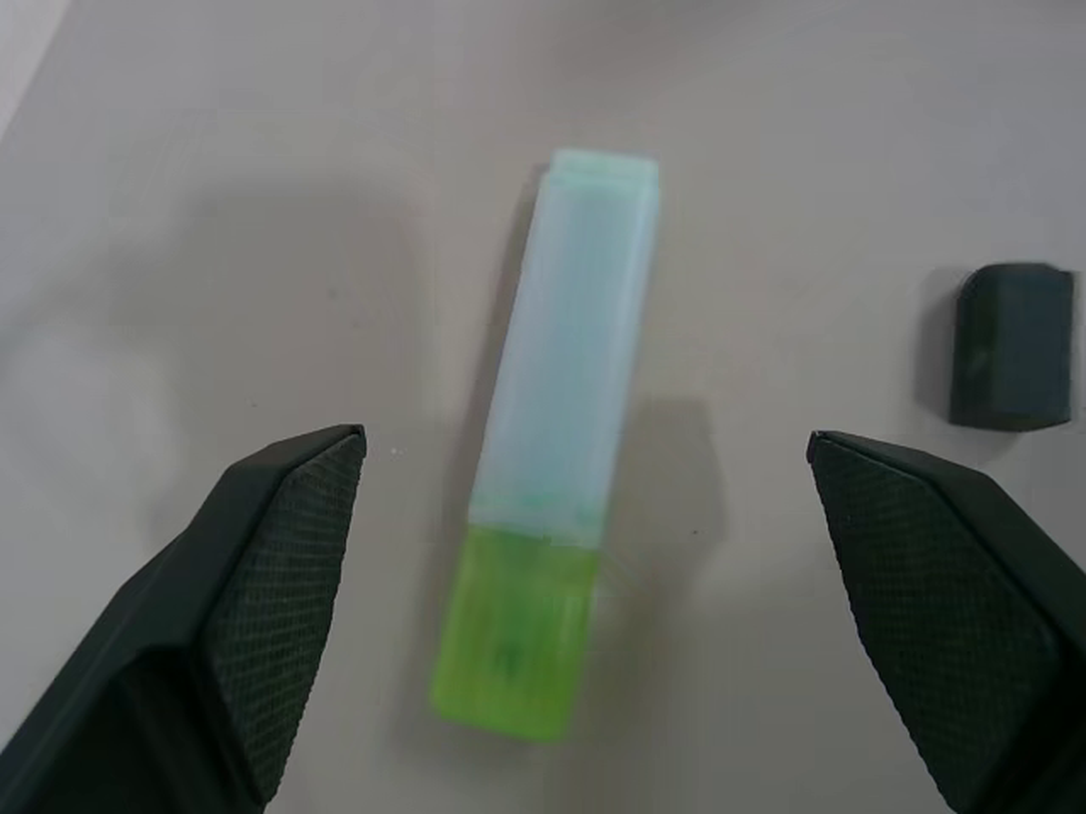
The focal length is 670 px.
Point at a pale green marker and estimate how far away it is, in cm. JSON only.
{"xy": [515, 636], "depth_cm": 11.2}
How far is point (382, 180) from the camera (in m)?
0.143
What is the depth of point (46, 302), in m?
0.149
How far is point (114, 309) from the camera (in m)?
0.147
